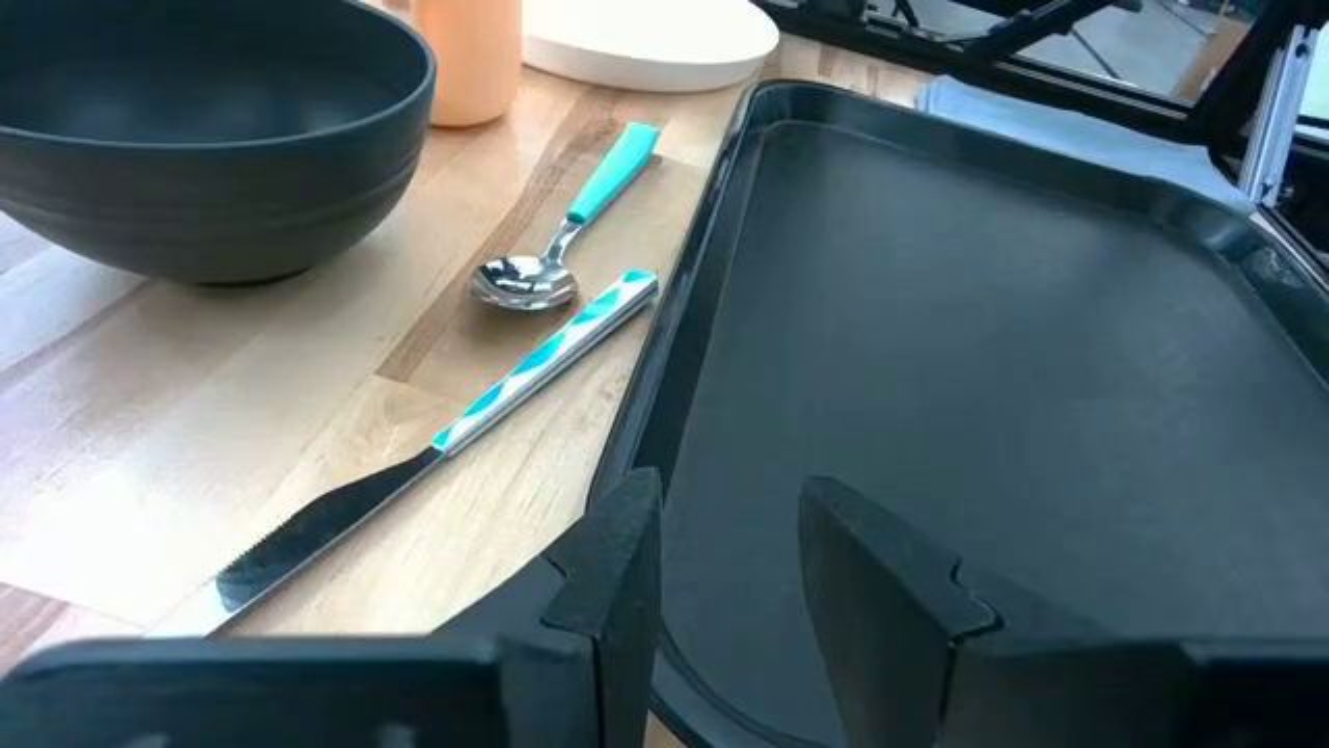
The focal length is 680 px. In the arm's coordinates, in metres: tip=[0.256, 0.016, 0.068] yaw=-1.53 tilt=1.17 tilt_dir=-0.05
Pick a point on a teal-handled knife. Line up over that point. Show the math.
Teal-handled knife: at (592, 323)
Going straight down, the gripper lands at: (644, 707)
Gap right in the picture ≈ -0.025 m
Gap up in the picture ≈ 0.128 m
Picture right, in the arm's axes = (cos(yaw), sin(yaw)) = (cos(-1.53), sin(-1.53)) = (0.041, -0.999)
Picture up, in the arm's axes = (-sin(yaw), cos(yaw)) = (0.999, 0.041)
Move = gap right * picture right + gap up * picture up = -0.025 * (0.041, -0.999) + 0.128 * (0.999, 0.041) = (0.127, 0.030) m
Target = tip + move = (0.256, 0.016) + (0.127, 0.030) = (0.383, 0.046) m
Distance to move = sqrt(0.127^2 + 0.030^2) = 0.130 m
Lined up before moving (within 0.02 m)? 0.130 >= 0.02, so no
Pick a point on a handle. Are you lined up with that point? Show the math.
Handle: at (626, 298)
Going straight down, the gripper lands at: (644, 707)
Gap right in the picture ≈ -0.014 m
Gap up in the picture ≈ 0.143 m
Picture right, in the arm's axes = (cos(yaw), sin(yaw)) = (cos(-1.53), sin(-1.53)) = (0.041, -0.999)
Picture up, in the arm's axes = (-sin(yaw), cos(yaw)) = (0.999, 0.041)
Move = gap right * picture right + gap up * picture up = -0.014 * (0.041, -0.999) + 0.143 * (0.999, 0.041) = (0.142, 0.020) m
Target = tip + move = (0.256, 0.016) + (0.142, 0.020) = (0.398, 0.036) m
Distance to move = sqrt(0.142^2 + 0.020^2) = 0.143 m
Lined up (within 0.02 m)? 0.143 >= 0.02, so no
